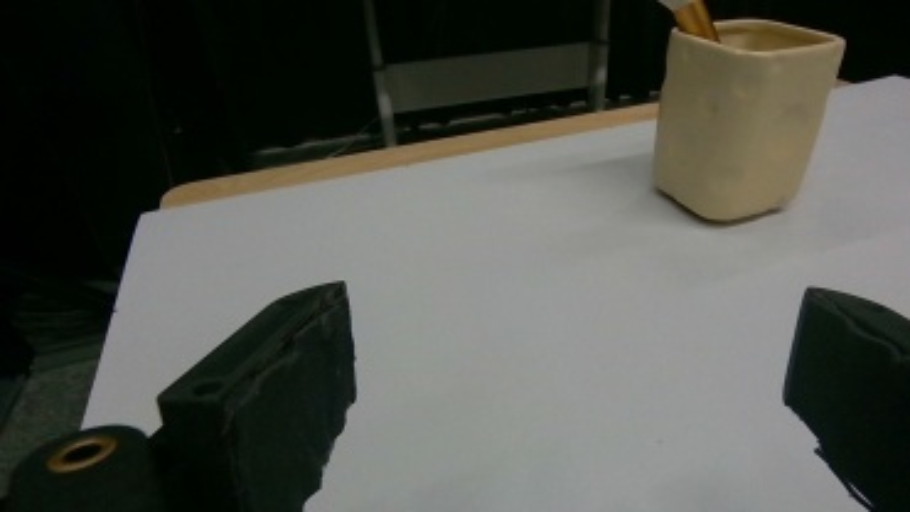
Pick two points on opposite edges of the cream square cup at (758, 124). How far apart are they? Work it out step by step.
Actual size ~ 10.1 cm
Edges: (660, 99), (815, 139)
Apparent size = sqrt((815 - 660)**2 + (139 - 99)**2) = 160 px
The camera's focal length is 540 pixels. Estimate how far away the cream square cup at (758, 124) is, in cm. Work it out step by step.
Distance from the camera = focal length * actual size / apparent size = 540 * 10.1 / 160 = 34.1 cm
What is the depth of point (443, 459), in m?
0.22
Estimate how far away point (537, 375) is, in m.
0.25
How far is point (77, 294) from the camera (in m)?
1.15
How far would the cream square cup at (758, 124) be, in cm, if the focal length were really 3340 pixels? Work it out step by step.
Distance from the camera = focal length * actual size / apparent size = 3340 * 10.1 / 160 = 210.8 cm
